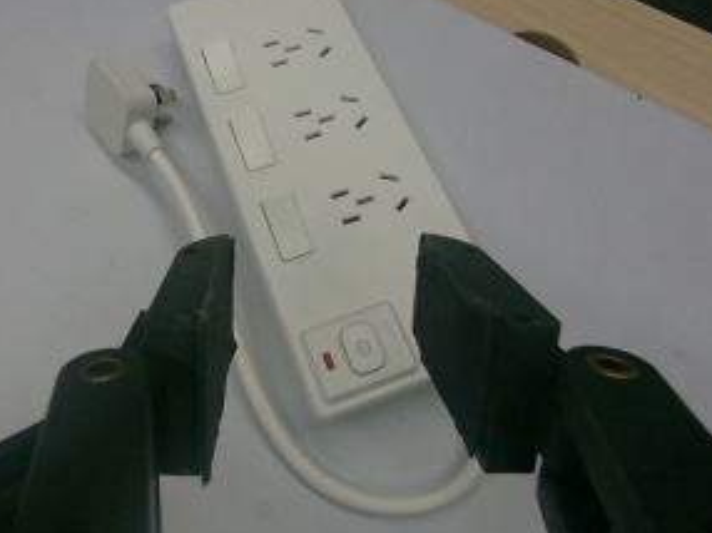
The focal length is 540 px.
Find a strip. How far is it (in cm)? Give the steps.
Position in the image: (317, 210)
Opposite edges: (240, 216), (420, 149)
Apparent span = √((420 − 240)² + (216 − 149)²) = 192 px
True span ≈ 8.4 cm
Depth = focal length × true span ÷ apparent span = 540 × 8.4 ÷ 192 = 23.6 cm
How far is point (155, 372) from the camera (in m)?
0.073
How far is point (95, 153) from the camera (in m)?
0.268
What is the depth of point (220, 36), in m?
0.265
